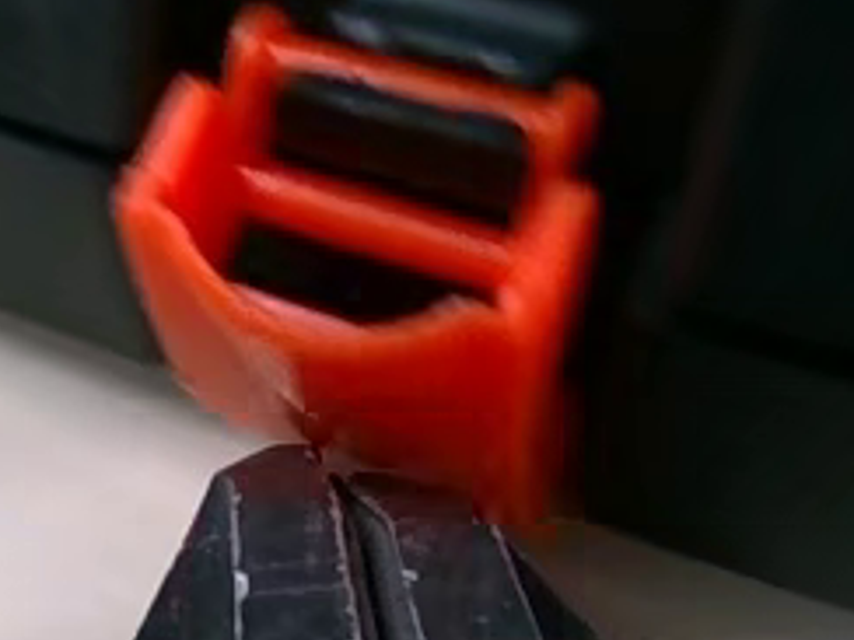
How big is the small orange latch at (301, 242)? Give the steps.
Actual size: about 2.7 cm
Edge pixels: (121, 198), (576, 310)
Size in pixels = sqrt((576 - 121)^2 + (310 - 198)^2) = 469 px
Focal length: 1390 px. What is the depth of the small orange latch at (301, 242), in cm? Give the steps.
Distance from the camera = focal length * actual size / size in pixels = 1390 * 2.7 / 469 = 8.0 cm
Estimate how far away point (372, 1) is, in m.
0.080
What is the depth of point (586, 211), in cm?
7.7
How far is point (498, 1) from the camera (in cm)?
7.8
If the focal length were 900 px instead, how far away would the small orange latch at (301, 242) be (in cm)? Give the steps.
Distance from the camera = focal length * actual size / size in pixels = 900 * 2.7 / 469 = 5.2 cm
